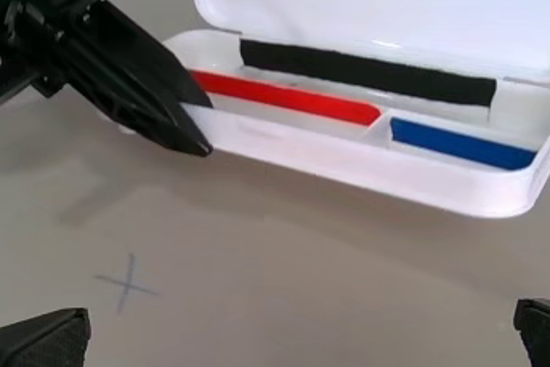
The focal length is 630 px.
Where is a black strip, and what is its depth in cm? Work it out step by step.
Location: (323, 64)
Opposite edges: (241, 51), (493, 95)
Size in the image = sqrt((493 - 241)**2 + (95 - 51)**2) = 256 px
Physical size ~ 14.0 cm
Distance = focal length * physical size / size in the image = 630 * 14.0 / 256 = 34.5 cm
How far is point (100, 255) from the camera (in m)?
0.252
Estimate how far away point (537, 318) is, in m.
0.097
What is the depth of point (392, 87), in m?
0.332
